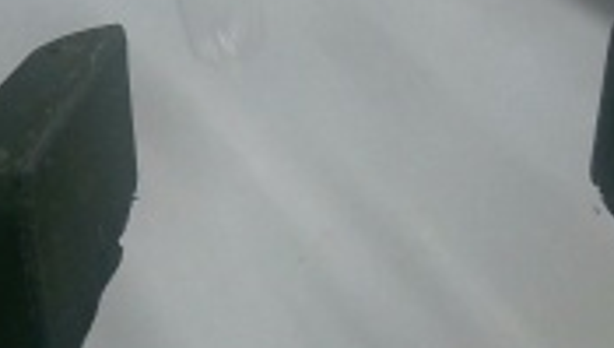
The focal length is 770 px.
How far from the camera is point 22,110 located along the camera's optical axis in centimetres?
7.9

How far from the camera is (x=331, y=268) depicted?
177 mm

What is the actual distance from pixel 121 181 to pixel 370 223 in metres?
0.09

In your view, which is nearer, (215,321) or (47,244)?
(47,244)

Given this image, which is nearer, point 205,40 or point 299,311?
point 299,311

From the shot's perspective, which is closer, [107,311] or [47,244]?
[47,244]

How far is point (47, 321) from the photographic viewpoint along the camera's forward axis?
0.246 ft

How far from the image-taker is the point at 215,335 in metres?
0.17

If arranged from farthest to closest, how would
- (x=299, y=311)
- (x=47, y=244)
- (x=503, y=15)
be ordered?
(x=503, y=15)
(x=299, y=311)
(x=47, y=244)

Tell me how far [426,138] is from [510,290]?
0.132 ft

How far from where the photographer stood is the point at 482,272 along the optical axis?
0.17m

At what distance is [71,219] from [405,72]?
0.13 m

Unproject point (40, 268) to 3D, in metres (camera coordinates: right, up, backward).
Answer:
(-0.025, -0.009, -0.074)

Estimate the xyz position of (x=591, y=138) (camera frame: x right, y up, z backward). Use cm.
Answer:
(6.7, 0.8, -18.0)

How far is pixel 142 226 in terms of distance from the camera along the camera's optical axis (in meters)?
0.19

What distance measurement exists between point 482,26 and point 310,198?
63 millimetres

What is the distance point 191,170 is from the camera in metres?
0.19

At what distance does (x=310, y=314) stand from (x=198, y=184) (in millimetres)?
43

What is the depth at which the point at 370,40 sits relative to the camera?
0.650 ft

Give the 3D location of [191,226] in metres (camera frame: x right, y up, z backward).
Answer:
(-0.028, -0.012, -0.186)

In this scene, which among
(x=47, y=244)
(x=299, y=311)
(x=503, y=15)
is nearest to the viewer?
(x=47, y=244)

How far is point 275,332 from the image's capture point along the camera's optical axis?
0.17 m

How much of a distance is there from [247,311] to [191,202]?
0.03 meters
